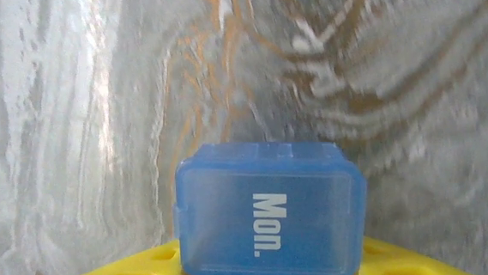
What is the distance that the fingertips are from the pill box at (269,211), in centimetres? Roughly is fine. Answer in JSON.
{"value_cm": 3}
